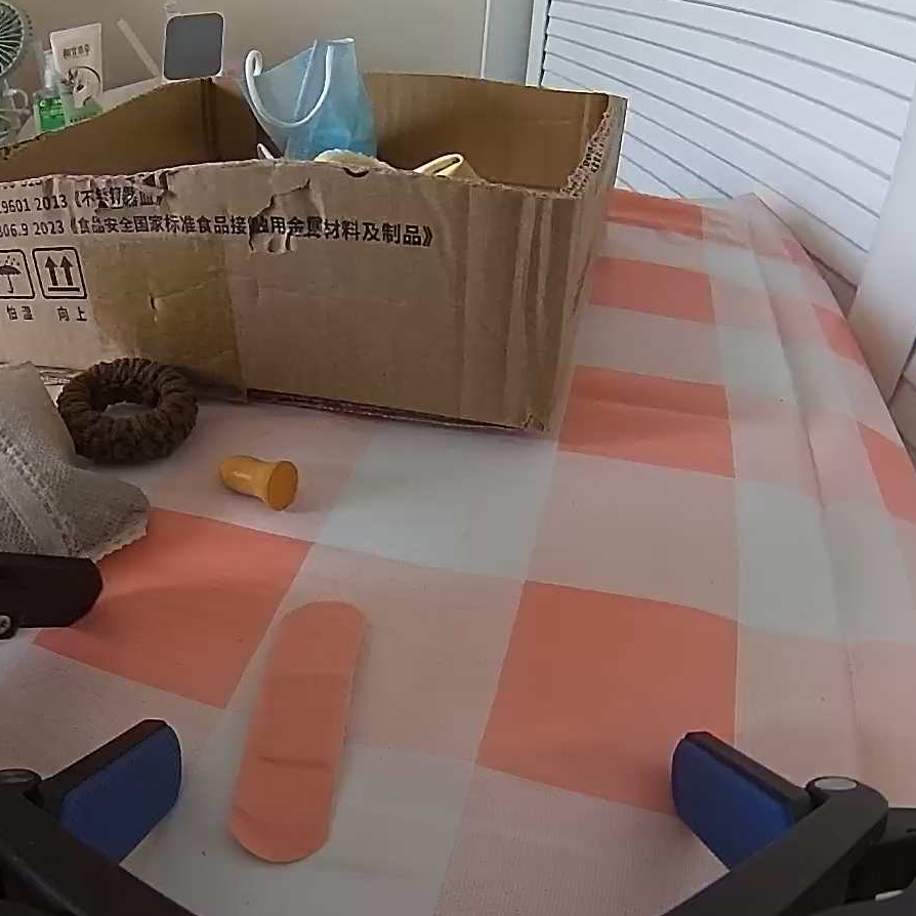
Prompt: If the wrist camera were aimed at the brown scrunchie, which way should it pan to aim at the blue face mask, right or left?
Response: Right

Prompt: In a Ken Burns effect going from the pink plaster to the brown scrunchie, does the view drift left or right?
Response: Left

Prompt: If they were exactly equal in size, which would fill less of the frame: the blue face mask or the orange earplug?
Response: The blue face mask

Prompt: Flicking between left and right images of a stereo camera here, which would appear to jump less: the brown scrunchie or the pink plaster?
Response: The brown scrunchie

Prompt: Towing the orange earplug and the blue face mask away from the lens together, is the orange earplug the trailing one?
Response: Yes

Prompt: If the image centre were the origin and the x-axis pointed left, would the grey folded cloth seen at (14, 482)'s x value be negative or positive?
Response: Positive

